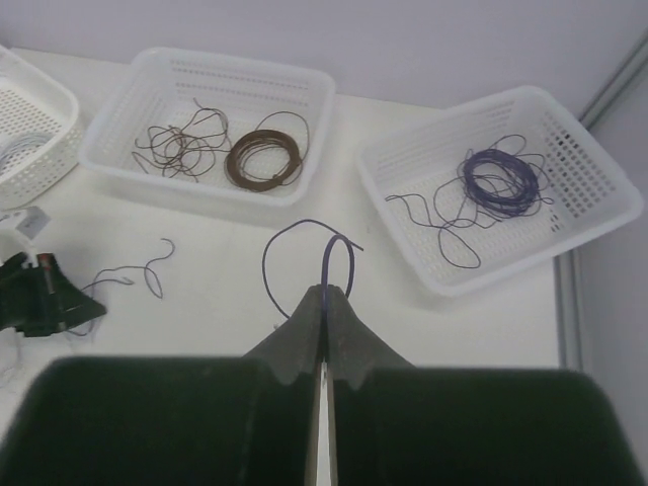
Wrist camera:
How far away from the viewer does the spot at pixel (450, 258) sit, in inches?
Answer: 24.0 inches
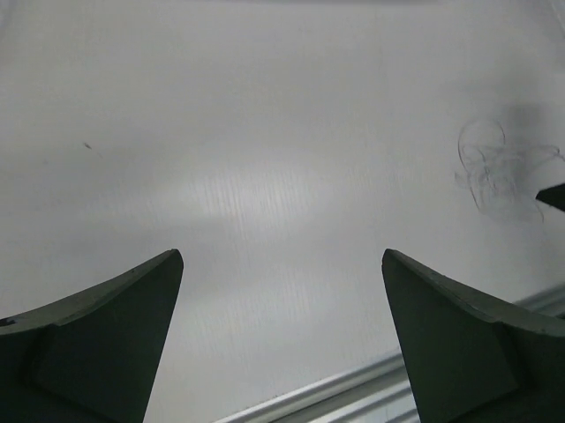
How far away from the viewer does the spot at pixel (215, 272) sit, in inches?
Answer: 12.7 inches
